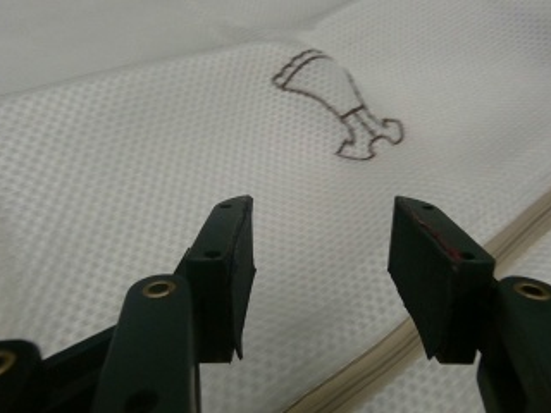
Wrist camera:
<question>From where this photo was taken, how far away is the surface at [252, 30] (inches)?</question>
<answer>It's 10.6 in away.</answer>
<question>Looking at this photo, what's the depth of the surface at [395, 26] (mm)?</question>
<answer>It's roughly 264 mm from the lens.</answer>
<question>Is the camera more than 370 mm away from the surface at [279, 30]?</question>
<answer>No.</answer>
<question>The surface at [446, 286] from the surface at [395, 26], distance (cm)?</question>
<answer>It comes to 24.6 cm.</answer>
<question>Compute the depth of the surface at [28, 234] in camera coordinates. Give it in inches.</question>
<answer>That's 6.3 in.</answer>
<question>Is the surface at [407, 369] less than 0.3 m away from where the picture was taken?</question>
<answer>Yes.</answer>
